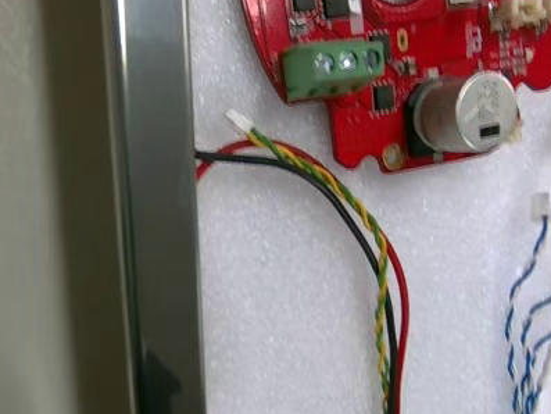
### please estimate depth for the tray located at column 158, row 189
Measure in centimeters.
9 cm.

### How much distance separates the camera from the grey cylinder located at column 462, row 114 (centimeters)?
11 cm.

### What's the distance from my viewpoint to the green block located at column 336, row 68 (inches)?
4 in.

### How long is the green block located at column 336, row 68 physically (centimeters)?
2 cm.

